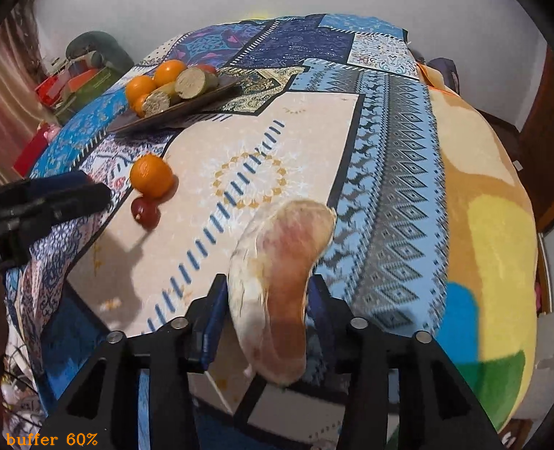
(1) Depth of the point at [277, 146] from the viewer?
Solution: roughly 18 cm
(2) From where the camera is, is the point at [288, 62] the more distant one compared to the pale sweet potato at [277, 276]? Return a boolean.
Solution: true
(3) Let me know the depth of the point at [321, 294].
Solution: roughly 10 cm
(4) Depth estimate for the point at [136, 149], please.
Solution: roughly 21 cm
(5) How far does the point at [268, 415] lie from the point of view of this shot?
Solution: roughly 8 cm
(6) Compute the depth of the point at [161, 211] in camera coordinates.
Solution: roughly 16 cm
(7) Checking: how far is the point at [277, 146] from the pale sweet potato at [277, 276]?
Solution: roughly 11 cm
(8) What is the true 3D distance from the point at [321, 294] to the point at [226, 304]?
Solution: roughly 5 cm
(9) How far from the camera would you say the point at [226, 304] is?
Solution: roughly 10 cm
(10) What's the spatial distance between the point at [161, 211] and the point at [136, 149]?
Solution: roughly 12 cm
